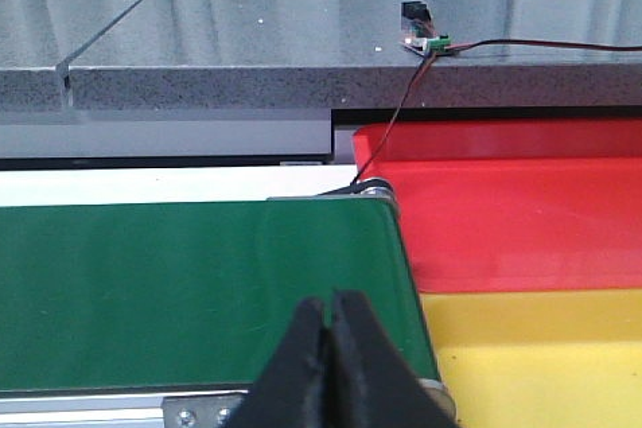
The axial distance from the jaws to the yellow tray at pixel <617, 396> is 17.3 cm.
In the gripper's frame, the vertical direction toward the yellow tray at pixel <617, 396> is down.
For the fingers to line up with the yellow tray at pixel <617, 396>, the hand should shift 14.6 cm to the right.
